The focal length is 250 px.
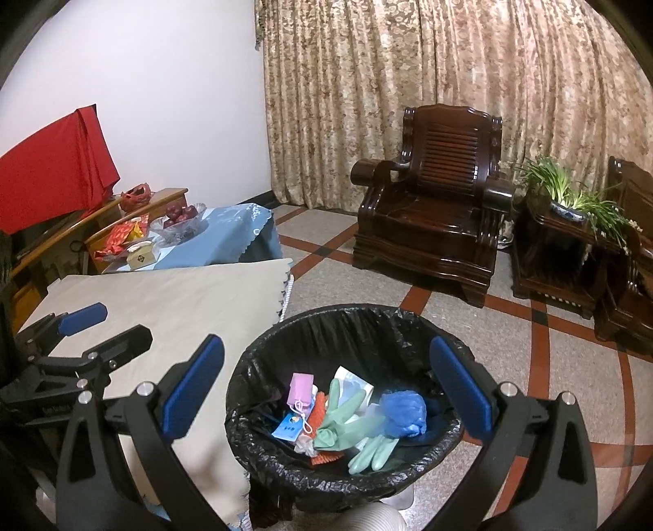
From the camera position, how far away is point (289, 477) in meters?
0.193

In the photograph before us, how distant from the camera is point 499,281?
125.0cm

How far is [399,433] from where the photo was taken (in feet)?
0.926

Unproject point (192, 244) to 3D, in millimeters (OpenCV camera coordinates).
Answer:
(-500, -86, 836)

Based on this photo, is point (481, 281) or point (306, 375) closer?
point (306, 375)

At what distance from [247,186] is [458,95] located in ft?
7.025

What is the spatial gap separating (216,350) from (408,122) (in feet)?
5.954

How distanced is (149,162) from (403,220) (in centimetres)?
192.3

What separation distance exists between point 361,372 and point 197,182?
2173 millimetres

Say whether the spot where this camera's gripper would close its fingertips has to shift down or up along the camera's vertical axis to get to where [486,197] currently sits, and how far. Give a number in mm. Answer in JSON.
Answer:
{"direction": "up", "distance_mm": 338}

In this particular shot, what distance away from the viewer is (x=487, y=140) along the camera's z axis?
1206 millimetres

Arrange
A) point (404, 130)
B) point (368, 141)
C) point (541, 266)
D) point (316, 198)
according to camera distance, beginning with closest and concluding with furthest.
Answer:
point (541, 266) < point (404, 130) < point (368, 141) < point (316, 198)

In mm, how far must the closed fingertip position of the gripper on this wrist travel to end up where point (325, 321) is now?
328

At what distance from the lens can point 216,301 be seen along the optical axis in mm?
543

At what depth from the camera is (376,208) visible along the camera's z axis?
4.273 feet

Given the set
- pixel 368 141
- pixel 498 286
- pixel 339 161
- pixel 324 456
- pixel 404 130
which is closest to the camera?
pixel 324 456

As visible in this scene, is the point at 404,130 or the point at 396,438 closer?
the point at 396,438

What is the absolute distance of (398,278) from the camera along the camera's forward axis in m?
1.389

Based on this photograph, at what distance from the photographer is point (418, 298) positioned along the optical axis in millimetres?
1225

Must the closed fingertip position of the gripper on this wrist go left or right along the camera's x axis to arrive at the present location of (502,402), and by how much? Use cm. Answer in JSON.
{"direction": "right", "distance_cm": 6.0}

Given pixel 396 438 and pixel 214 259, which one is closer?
pixel 396 438

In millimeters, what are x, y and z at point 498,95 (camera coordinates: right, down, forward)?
(1166, -1172, 1091)

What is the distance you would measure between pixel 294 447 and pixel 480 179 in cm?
165.4

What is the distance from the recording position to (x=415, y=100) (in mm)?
1457

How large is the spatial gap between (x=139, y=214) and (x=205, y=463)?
1.562 m

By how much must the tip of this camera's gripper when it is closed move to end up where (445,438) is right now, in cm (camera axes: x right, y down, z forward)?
(13.5, 15.9, 8.4)

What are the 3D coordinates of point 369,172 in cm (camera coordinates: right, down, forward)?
(22.0, -48.5, 120.5)
